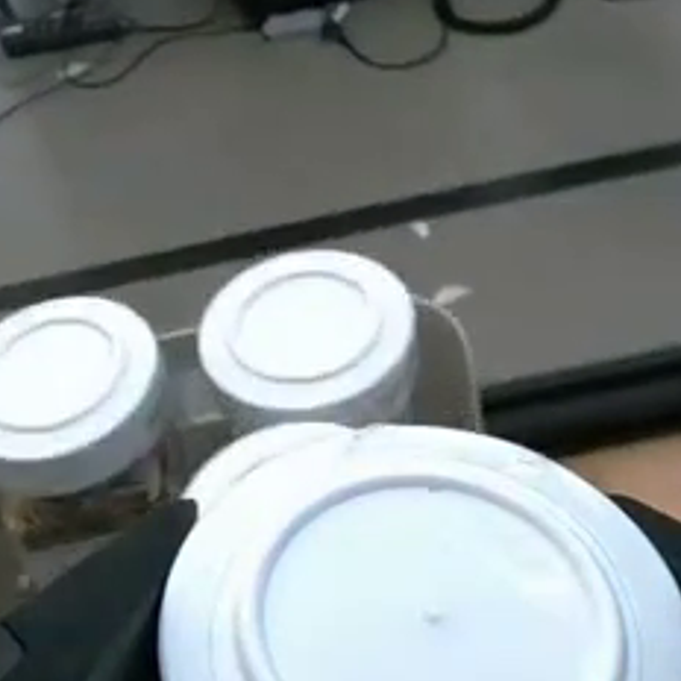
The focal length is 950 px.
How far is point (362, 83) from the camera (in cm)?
197.6
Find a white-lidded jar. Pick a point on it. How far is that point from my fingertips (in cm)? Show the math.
Where the fingertips would meet: at (383, 552), depth: about 11.0 cm
White-lidded jar: at (309, 321), depth: about 19.4 cm
Ahead = object depth - fingertip depth = 19.4 - 11.0 = 8.4 cm
Right of the fingertips: about -0.7 cm
Down from the fingertips: about -3.2 cm
Straight-line distance = sqrt(ahead^2 + right^2 + down^2) = sqrt(8.4^2 + (-0.7)^2 + (-3.2)^2) = 9.0 cm
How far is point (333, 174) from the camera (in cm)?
178.5
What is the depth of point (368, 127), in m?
1.868
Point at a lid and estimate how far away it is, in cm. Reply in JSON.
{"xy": [427, 650], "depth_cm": 8.0}
